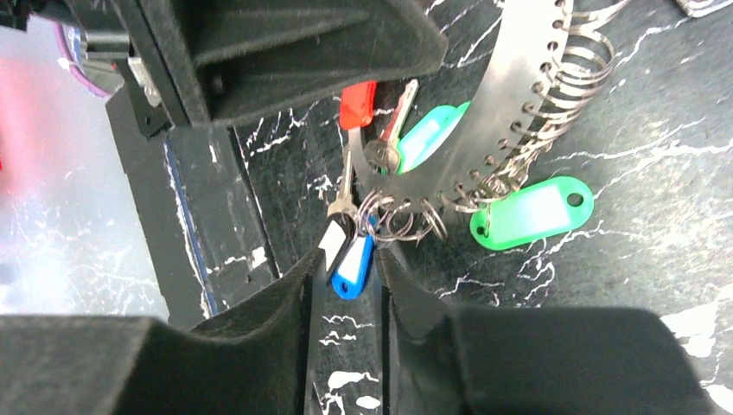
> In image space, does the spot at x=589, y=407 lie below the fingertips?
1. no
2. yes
2
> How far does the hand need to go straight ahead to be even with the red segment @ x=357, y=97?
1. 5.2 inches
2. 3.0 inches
2
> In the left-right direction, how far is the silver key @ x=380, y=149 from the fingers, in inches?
Right: 0.6 inches
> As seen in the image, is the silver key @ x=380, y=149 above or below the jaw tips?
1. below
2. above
2
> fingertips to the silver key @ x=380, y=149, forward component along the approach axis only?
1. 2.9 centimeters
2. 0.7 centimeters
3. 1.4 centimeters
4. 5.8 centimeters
4
